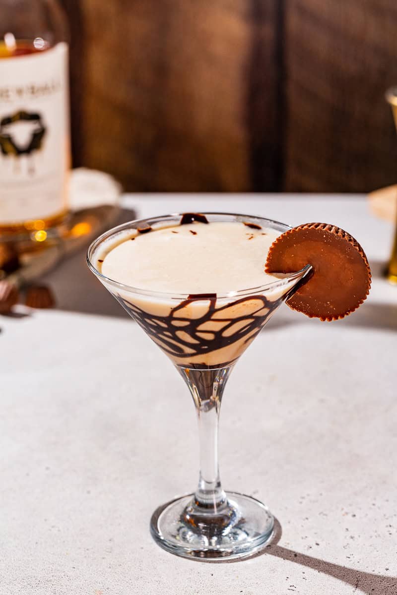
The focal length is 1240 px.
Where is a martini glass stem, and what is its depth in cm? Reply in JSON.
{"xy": [208, 432], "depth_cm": 62.9}
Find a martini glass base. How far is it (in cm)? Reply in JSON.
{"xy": [213, 531], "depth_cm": 62.9}
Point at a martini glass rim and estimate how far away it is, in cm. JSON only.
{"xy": [186, 297], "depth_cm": 55.1}
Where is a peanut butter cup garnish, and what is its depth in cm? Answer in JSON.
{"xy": [327, 271], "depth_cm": 59.8}
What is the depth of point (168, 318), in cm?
57.3
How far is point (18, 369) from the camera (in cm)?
78.5
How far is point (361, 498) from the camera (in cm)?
64.7
